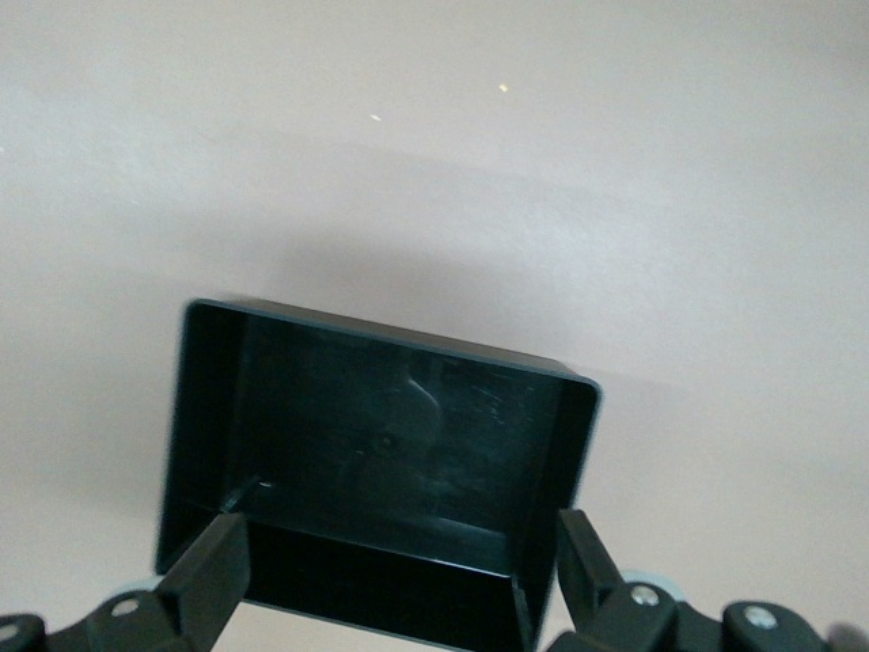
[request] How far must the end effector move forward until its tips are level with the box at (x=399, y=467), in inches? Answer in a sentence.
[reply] Moving straight along its axis, the tool tip reaches the level of the box at (x=399, y=467) after 12.0 inches.
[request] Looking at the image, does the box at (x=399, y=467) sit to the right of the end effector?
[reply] No
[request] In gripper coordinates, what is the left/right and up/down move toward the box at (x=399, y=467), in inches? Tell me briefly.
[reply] You'd move 0.8 inches to the left and 4.1 inches down.
